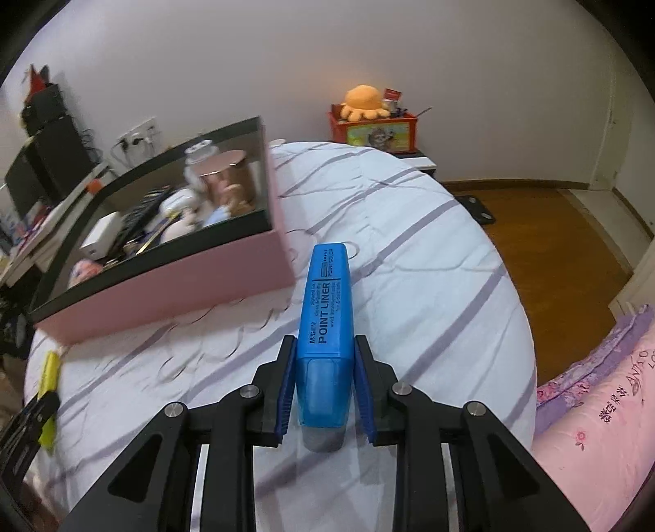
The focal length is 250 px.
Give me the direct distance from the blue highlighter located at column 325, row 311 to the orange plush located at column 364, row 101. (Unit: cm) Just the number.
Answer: 96.5
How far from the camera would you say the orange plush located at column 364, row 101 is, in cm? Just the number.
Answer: 77.0
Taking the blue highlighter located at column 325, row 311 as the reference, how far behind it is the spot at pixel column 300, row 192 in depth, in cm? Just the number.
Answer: 11.2
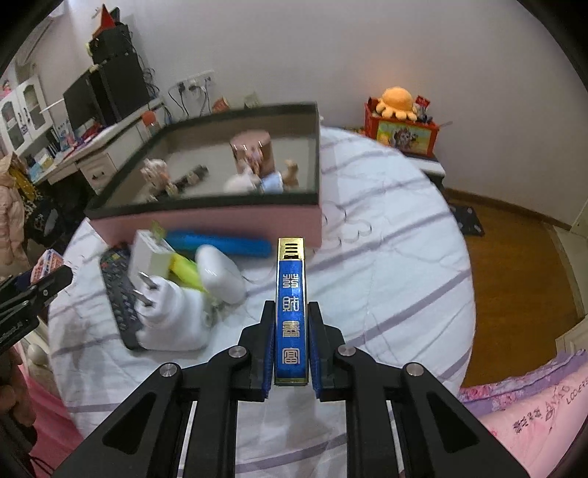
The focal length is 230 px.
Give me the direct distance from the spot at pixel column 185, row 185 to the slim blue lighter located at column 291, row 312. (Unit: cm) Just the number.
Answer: 24.5
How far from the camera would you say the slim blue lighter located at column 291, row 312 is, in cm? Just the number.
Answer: 10.3
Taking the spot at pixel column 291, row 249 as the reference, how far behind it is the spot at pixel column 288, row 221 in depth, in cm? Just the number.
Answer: 5.3
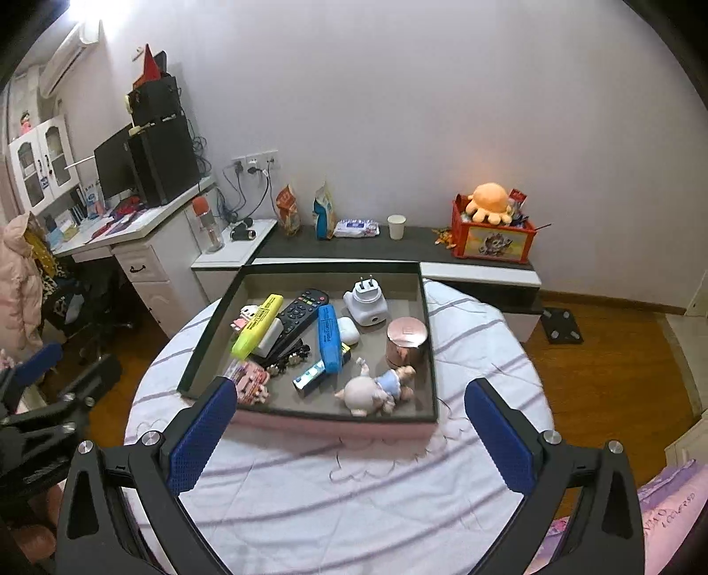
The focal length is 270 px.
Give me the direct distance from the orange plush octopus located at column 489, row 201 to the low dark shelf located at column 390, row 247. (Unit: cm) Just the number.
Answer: 44.7
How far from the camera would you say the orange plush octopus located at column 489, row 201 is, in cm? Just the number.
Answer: 88.1
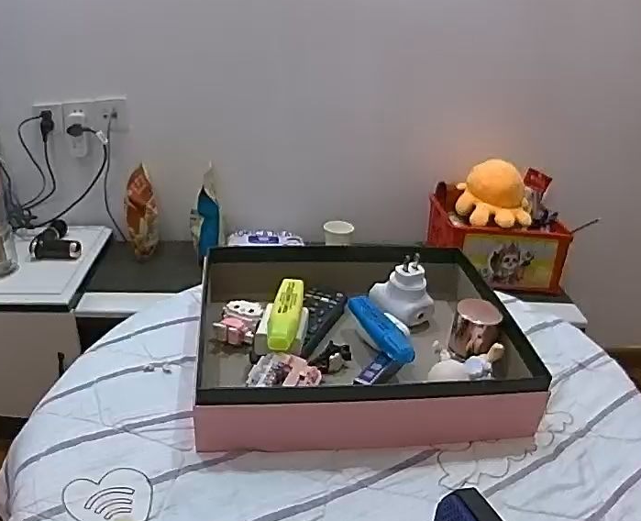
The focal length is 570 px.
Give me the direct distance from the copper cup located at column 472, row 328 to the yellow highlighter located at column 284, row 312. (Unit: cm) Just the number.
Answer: 17.1
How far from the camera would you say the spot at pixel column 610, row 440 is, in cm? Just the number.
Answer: 43.8
